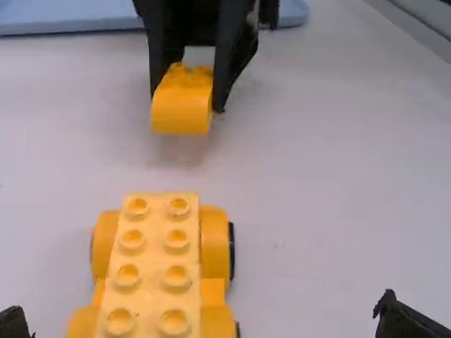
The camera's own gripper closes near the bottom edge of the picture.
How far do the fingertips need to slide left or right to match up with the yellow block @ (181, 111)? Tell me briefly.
About 1.1 cm to the left.
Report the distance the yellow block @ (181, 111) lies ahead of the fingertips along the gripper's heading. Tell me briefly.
About 12.6 cm along the axis.
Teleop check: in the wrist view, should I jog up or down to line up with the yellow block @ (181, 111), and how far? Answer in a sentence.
That's 2.6 cm up, gripper frame.
